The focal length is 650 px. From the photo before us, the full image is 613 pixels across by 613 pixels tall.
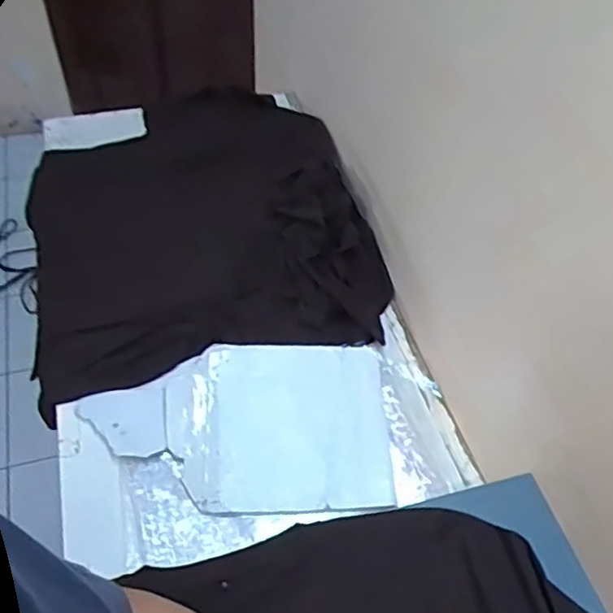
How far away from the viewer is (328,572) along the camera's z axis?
68.4 centimetres

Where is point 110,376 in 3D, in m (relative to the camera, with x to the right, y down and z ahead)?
(-0.304, 0.108, 1.011)

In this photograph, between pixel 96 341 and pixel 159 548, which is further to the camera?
pixel 96 341

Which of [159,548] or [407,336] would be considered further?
[407,336]

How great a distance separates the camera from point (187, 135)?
1363 millimetres

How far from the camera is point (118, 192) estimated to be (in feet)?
4.079

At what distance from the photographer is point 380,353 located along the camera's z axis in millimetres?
1048

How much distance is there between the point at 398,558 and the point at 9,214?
78.77 inches

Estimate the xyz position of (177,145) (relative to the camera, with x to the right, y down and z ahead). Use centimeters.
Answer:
(-26.9, -33.5, 136.0)

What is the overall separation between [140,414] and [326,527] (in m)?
0.348

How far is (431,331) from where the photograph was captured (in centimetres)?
124.8

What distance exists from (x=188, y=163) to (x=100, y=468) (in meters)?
0.672

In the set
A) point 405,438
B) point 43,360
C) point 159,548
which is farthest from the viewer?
point 43,360

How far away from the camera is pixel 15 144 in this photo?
254.3 cm

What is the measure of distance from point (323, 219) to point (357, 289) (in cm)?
12.8

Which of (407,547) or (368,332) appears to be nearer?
(407,547)

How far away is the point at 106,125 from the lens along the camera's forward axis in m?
1.392

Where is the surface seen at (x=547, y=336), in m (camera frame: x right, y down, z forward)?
(0.404, 0.050, 1.093)

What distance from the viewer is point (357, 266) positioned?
1.120 meters

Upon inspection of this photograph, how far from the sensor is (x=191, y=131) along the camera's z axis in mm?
1371

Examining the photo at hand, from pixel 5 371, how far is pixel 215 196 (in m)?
1.071

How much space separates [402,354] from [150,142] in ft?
2.277

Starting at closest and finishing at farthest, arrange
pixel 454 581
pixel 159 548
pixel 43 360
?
pixel 454 581, pixel 159 548, pixel 43 360
